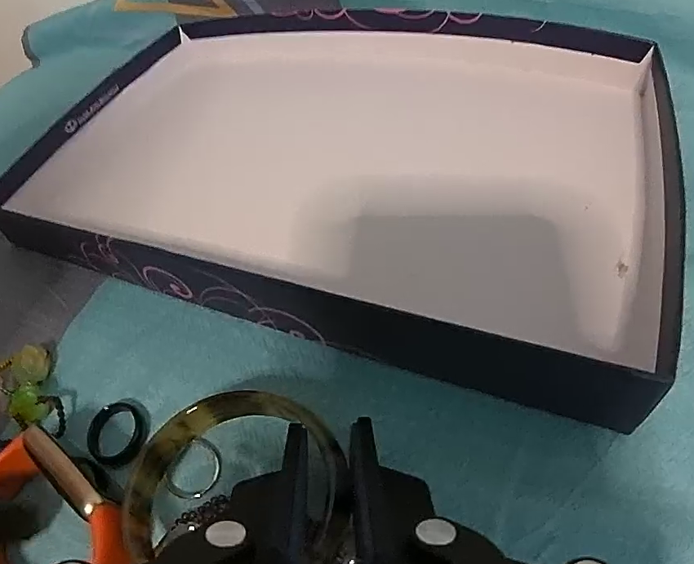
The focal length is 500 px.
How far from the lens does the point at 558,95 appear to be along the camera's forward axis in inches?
8.50

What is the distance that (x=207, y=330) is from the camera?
16.6 cm

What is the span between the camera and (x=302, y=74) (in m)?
0.266

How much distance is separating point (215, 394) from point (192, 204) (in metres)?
0.101

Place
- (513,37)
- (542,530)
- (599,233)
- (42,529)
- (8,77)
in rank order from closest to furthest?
(542,530), (42,529), (599,233), (513,37), (8,77)

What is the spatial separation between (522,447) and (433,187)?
0.346ft

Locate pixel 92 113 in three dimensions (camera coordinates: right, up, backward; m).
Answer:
(-0.151, 0.104, -0.261)

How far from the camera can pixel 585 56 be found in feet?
0.693

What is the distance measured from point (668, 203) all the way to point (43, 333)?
24.0 cm

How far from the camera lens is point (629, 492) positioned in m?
0.106

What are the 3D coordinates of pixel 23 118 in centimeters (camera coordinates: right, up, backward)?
(-27.8, 14.8, -35.3)

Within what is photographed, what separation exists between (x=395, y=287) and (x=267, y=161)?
3.73 inches

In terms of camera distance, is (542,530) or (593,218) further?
(593,218)

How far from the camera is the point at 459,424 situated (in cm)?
12.9

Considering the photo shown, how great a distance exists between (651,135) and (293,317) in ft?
0.545

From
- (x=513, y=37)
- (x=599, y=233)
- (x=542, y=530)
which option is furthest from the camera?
(x=513, y=37)

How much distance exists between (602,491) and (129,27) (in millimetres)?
507

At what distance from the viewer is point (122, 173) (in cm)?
24.1

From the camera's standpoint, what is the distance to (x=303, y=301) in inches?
5.27

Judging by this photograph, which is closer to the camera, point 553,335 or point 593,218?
point 553,335

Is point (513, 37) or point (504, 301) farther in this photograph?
point (513, 37)

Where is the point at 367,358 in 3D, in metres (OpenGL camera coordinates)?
(0.006, -0.023, -0.147)

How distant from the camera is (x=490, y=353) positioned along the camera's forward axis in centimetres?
11.6
